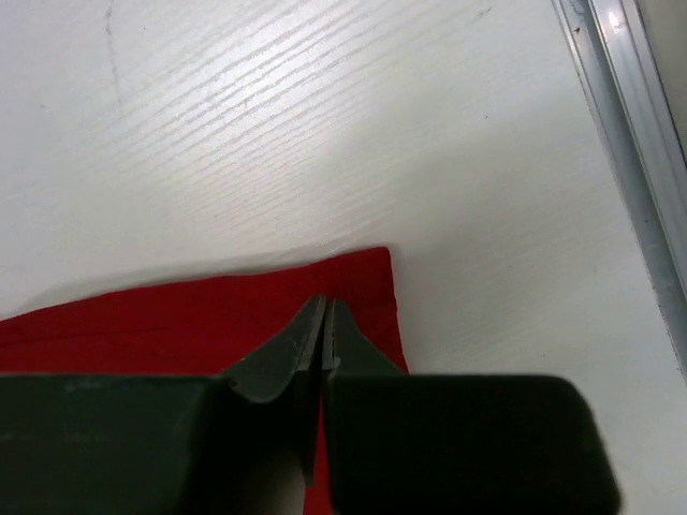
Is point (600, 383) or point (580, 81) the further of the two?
point (600, 383)

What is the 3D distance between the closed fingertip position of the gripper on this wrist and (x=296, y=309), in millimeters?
35

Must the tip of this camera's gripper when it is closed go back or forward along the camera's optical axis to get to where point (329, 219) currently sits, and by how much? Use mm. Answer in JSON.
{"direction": "forward", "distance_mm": 29}

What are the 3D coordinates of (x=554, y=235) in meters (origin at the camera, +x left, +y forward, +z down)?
(-0.087, 0.172, -0.012)

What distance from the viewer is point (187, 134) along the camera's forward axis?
0.174 metres

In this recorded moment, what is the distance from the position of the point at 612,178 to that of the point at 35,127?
0.241 meters

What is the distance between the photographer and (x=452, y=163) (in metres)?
0.168

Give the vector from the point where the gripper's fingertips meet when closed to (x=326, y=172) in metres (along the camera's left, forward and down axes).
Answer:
(0.001, 0.024, -0.054)

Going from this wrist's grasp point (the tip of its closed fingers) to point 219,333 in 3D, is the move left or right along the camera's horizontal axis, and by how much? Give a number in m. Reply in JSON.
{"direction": "left", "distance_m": 0.049}

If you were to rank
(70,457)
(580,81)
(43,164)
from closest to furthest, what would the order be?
(70,457) < (580,81) < (43,164)

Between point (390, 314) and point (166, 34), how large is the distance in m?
0.144

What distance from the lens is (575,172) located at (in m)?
0.165

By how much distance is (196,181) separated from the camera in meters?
0.179

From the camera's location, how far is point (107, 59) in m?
0.169

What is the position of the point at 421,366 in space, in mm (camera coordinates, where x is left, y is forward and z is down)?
(-36, 194, 47)

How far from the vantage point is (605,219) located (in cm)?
16.9

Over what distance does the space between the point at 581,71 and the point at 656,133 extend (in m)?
0.037

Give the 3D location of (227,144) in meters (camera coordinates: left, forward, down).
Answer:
(0.048, 0.174, -0.050)

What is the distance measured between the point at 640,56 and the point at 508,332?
0.381 ft

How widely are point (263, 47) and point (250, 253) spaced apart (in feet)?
0.275

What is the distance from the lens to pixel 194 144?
0.175 meters

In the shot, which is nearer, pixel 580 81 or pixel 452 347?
pixel 580 81

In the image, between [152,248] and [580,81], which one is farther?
[152,248]

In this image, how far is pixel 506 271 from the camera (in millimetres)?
178

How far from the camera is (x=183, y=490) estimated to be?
2.9cm

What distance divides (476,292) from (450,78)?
0.287 ft

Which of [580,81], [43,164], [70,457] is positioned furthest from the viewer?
[43,164]
